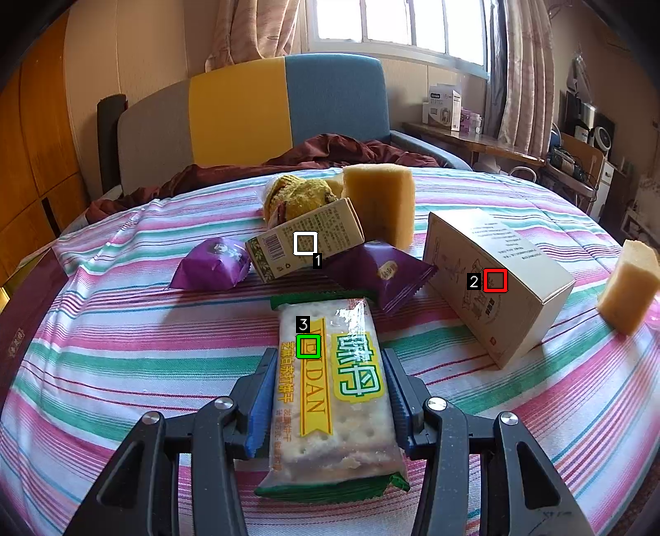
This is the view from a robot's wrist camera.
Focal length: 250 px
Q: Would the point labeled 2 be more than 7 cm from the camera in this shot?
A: yes
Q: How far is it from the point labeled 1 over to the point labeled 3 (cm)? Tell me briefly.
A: ~6.7 cm
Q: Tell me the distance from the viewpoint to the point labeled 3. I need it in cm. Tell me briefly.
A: That's 11.1 cm.
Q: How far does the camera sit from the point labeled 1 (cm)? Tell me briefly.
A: Close to 15.2 cm.
